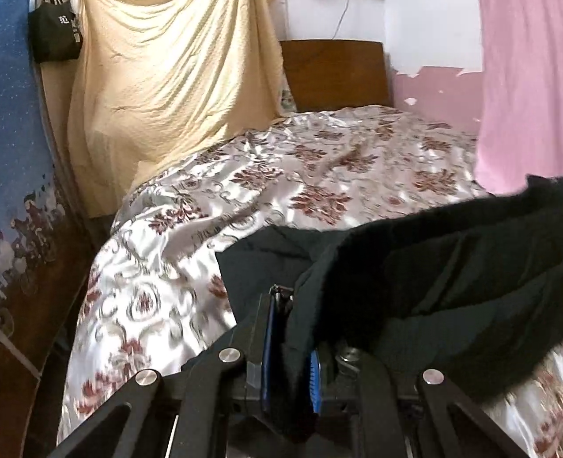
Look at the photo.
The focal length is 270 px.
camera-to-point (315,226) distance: 0.594m.
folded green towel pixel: Folded green towel not found.
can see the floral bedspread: Yes.
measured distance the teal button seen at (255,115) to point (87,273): Teal button not found.
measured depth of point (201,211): 0.622m.
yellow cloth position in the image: (172,71)
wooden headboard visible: Yes.
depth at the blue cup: Not visible.
